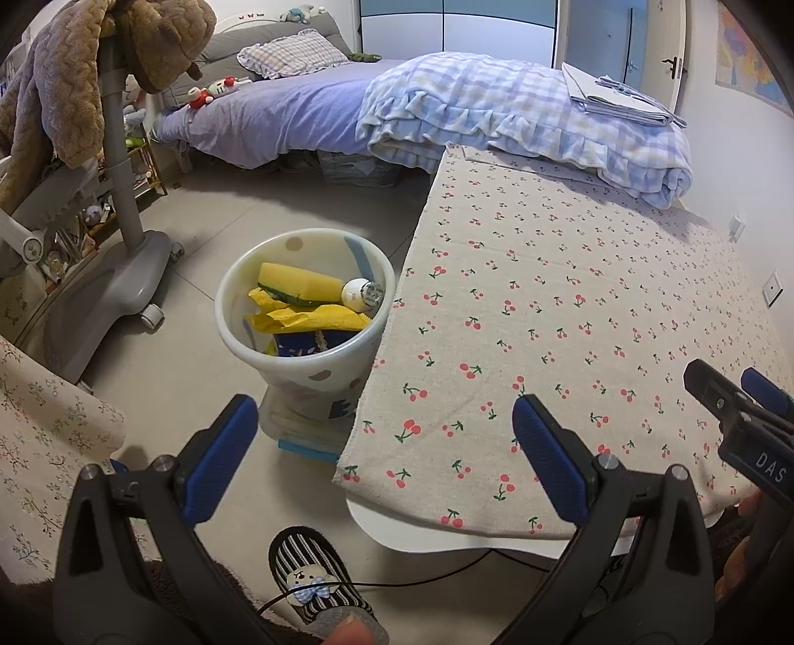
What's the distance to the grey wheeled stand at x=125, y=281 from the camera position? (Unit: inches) 24.1 in from the camera.
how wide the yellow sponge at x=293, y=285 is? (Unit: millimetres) Around 38 mm across.
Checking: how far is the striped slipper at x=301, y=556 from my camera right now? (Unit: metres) The depth is 0.322 m.
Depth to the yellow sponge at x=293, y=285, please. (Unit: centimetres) Maybe 30.2 cm.
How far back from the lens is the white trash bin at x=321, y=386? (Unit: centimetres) That's 28.0 cm.
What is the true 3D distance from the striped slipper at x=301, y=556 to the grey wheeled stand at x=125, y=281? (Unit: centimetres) Looks like 79.4 cm.
